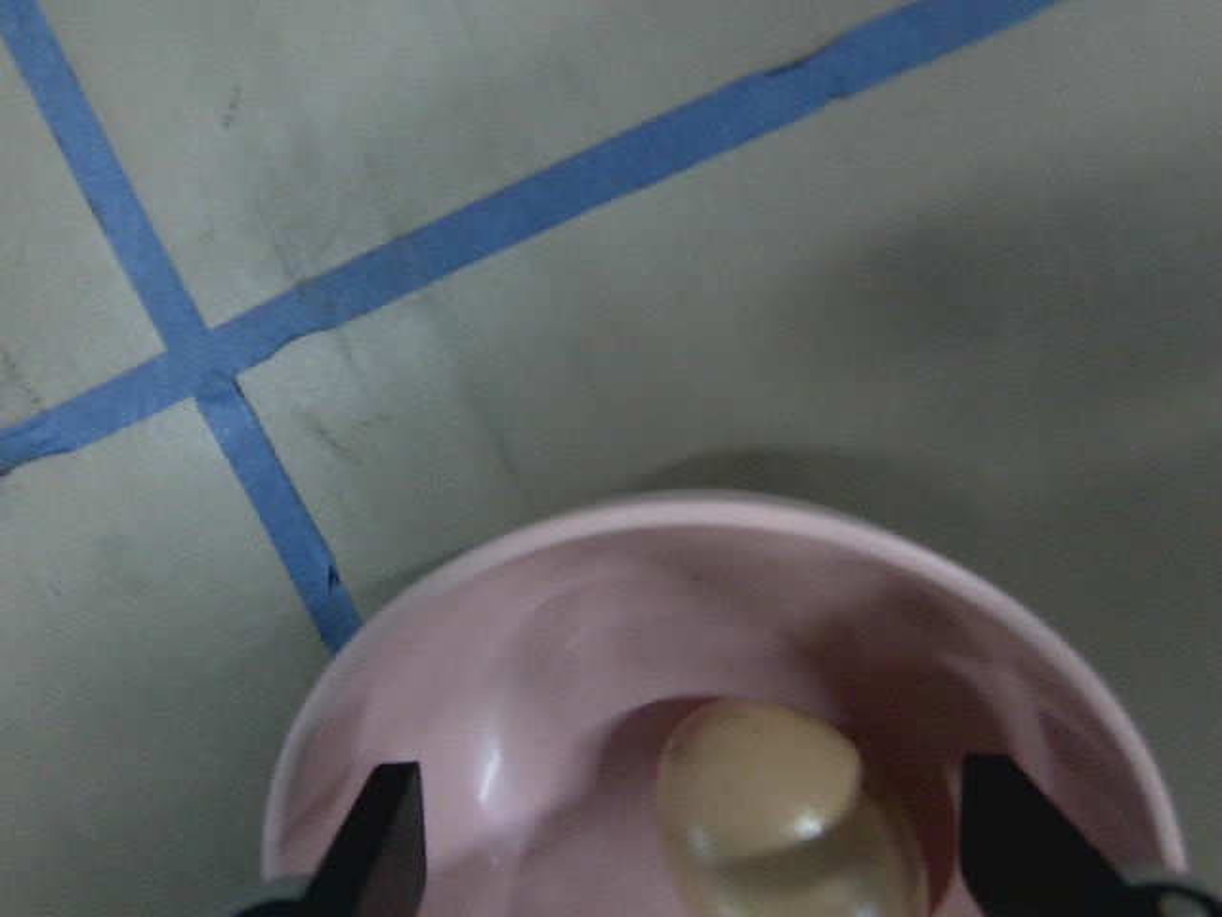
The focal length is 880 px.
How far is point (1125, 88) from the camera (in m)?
0.15
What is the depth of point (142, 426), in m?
0.18
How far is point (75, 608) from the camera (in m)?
0.20
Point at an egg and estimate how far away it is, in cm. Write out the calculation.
Pixel: (778, 822)
Opposite edges: (657, 808), (900, 808)
Size in the image = 900 - 657 = 243 px
Actual size ≈ 4.3 cm
Depth = focal length * actual size / size in the image = 880 * 4.3 / 243 = 15.6 cm
